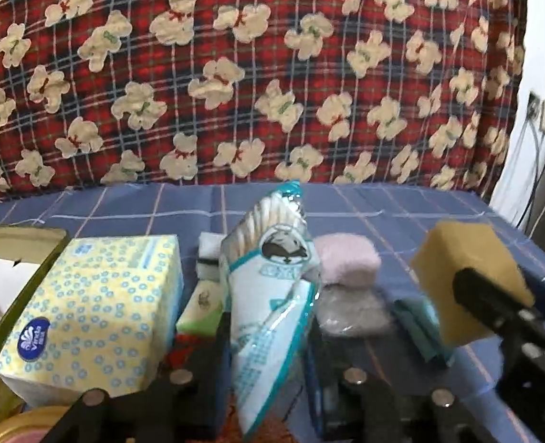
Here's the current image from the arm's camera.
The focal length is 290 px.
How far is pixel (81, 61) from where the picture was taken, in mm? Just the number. 283
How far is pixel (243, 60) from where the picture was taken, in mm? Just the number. 353
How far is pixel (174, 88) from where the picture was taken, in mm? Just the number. 349
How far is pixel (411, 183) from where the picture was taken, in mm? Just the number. 517
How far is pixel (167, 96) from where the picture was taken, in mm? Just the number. 352
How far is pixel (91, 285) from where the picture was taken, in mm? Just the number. 144
